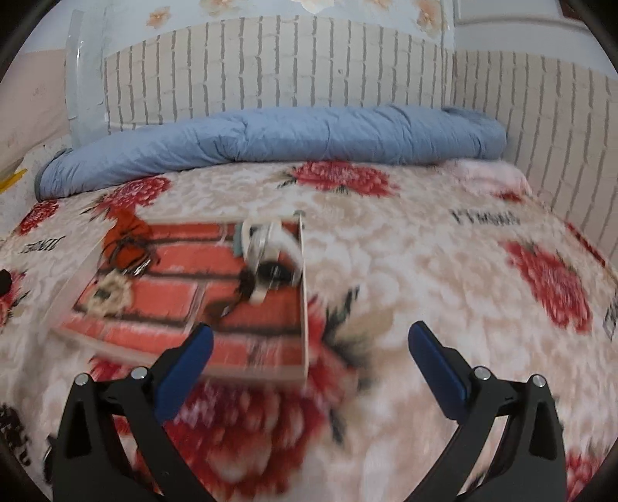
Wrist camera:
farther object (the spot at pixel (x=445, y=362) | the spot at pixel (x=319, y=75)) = the spot at pixel (x=319, y=75)
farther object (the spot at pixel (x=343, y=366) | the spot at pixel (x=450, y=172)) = the spot at pixel (x=450, y=172)
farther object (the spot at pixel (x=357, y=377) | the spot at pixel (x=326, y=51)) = the spot at pixel (x=326, y=51)
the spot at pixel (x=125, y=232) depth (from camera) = 11.2in
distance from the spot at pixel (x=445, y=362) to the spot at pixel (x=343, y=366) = 5.7in
